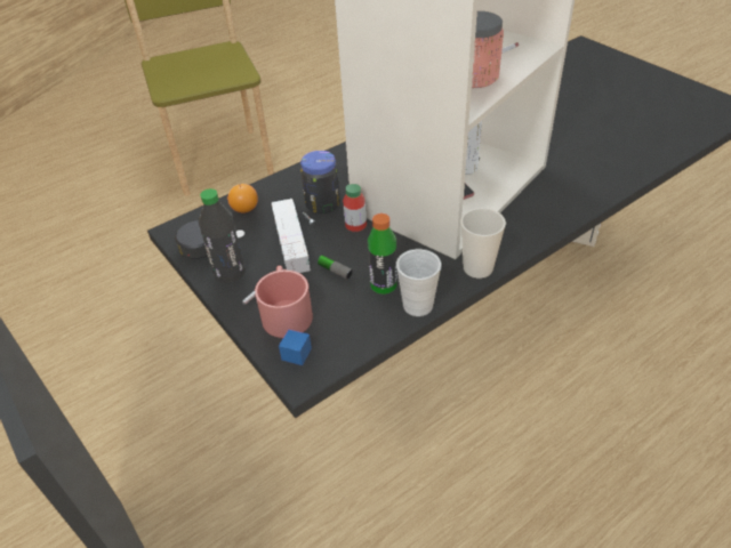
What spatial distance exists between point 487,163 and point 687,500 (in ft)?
3.549

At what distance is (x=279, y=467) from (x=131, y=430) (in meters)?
0.486

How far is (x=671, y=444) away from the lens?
6.140 feet

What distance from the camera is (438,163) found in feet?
3.754

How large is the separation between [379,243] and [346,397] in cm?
102.1

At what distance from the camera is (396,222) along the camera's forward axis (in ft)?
4.299

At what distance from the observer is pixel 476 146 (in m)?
1.390

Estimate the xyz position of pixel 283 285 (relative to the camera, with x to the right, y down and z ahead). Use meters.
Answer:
(-0.147, 0.022, 1.173)

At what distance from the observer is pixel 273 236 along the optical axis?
52.62 inches

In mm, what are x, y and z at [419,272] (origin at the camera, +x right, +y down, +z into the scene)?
(97, -3, 1162)

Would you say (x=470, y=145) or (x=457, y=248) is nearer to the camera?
(x=457, y=248)

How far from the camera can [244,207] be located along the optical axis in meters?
1.367

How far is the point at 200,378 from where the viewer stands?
6.961 feet

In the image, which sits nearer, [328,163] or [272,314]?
[272,314]

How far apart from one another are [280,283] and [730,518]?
54.61 inches

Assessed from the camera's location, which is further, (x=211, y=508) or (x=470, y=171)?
(x=211, y=508)

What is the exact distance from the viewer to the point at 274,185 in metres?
1.465
